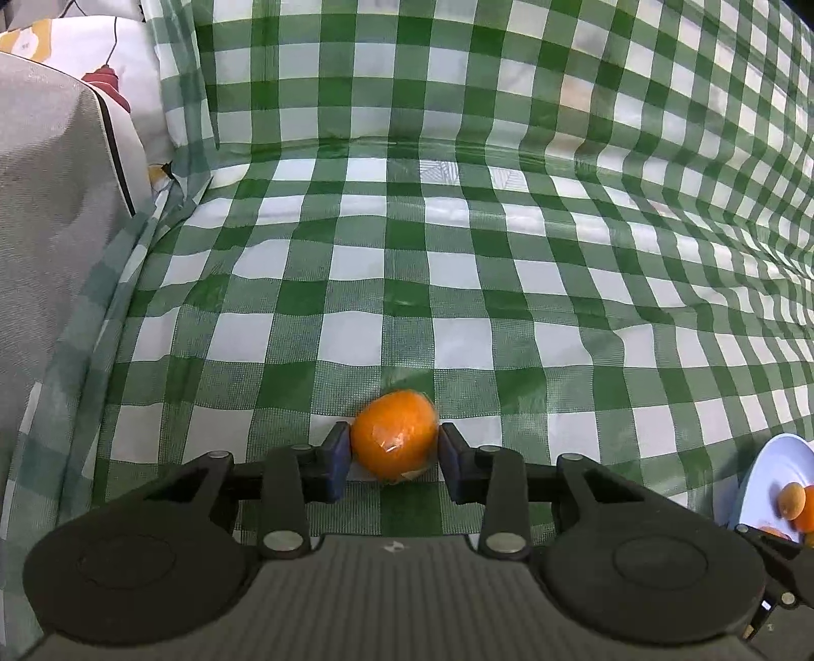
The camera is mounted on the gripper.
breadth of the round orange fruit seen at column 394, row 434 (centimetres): 3.6
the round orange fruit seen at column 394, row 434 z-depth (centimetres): 13.5
